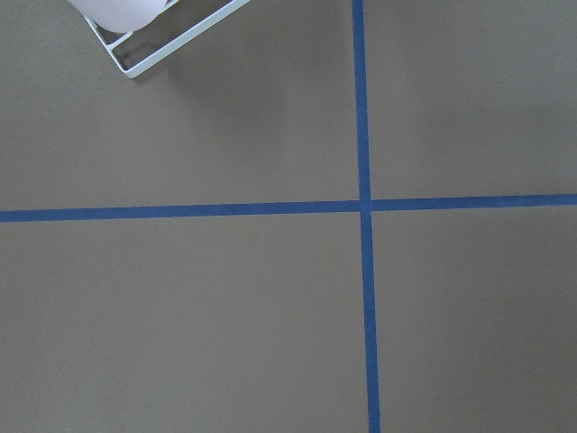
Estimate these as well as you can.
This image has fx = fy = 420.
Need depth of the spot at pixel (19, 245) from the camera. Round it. 37 cm.
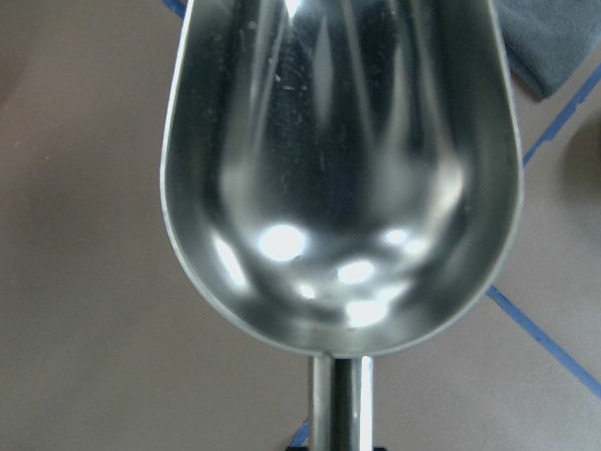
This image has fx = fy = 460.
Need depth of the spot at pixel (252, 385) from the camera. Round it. 36 cm.
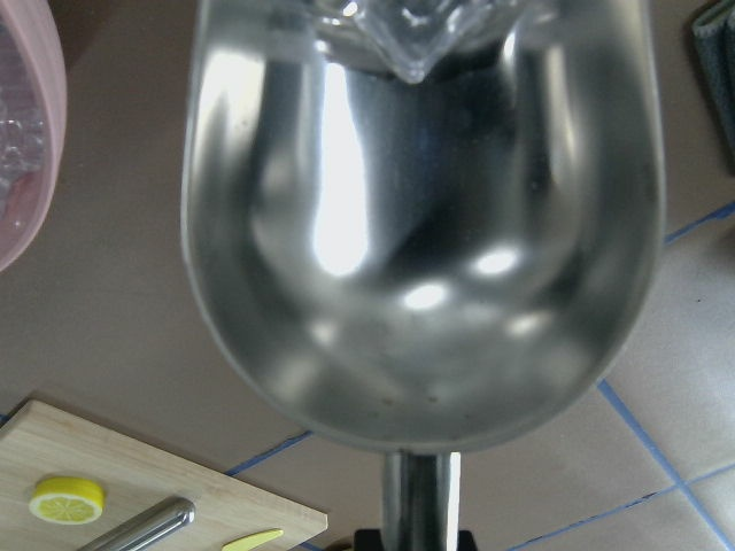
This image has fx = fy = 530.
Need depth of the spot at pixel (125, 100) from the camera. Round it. 27 cm.
